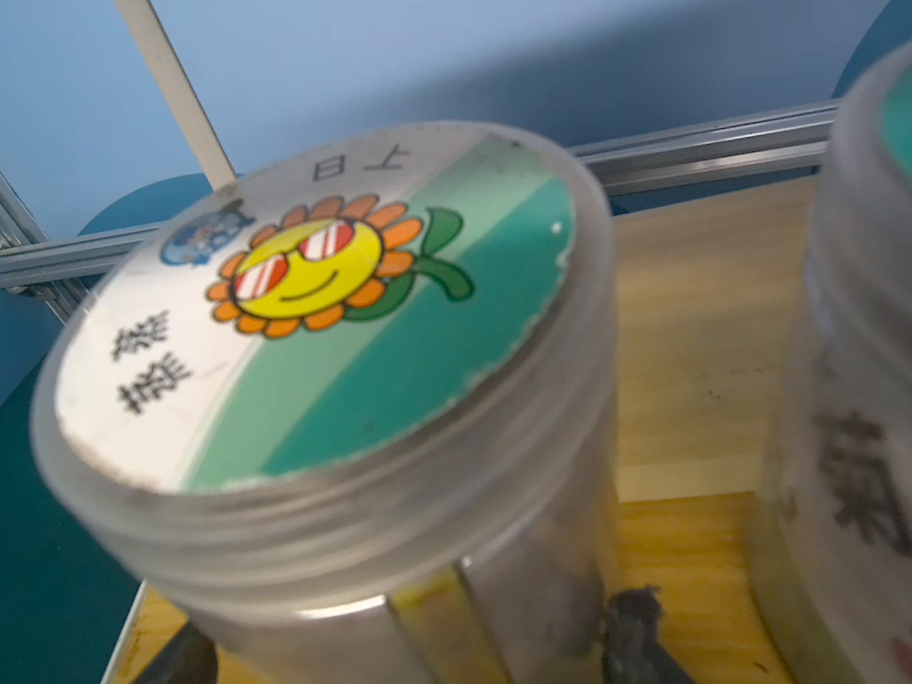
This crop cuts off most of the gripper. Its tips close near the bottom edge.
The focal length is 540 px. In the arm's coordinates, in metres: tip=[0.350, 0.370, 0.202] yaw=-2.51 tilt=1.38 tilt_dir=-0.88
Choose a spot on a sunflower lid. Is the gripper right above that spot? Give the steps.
Sunflower lid: pixel (312, 312)
Where the gripper would land: (397, 659)
Gap right in the picture ≈ 0.006 m (measured in the arm's xy plane; from this camera angle, the point appears left of the landing spot)
Gap up in the picture ≈ 0.014 m
Picture right, in the arm's axes = (cos(yaw), sin(yaw)) = (cos(-2.51), sin(-2.51)) = (-0.807, -0.590)
Picture up, in the arm's axes = (-sin(yaw), cos(yaw)) = (0.590, -0.807)
Move = gap right × picture right + gap up × picture up = 0.006 × (-0.807, -0.590) + 0.014 × (0.590, -0.807) = (0.003, -0.015) m
New position = tip + move = (0.350, 0.370) + (0.003, -0.015) = (0.353, 0.355) m
Distance to move = √(0.003² + (-0.015)²) = 0.015 m
Lined up (within 0.02 m)? 0.015 < 0.02, so yes
